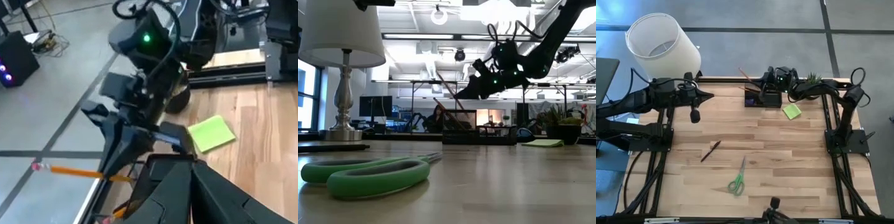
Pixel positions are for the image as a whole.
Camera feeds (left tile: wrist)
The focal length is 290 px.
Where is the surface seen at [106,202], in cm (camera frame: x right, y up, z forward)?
(-7.9, -17.1, 53.8)

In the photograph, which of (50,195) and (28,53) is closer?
(50,195)

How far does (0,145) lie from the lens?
2.497 metres

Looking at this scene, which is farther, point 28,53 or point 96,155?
point 28,53

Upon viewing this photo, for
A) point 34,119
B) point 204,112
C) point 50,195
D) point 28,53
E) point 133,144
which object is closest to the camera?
point 133,144

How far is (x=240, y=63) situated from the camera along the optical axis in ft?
2.521

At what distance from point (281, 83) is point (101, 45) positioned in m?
3.273

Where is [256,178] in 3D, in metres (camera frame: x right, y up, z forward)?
(0.187, -0.116, 0.482)

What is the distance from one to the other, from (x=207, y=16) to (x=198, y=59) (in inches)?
2.43

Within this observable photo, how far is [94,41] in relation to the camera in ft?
12.811

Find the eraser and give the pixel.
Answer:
[38,167]

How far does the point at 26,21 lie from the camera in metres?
4.921

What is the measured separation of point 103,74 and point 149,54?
8.909 ft

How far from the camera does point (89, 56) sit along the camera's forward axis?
3.537 meters

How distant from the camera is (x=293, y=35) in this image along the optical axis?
0.592m

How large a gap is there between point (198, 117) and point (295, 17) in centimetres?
29.0

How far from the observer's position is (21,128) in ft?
8.608

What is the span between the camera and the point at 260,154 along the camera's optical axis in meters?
0.524
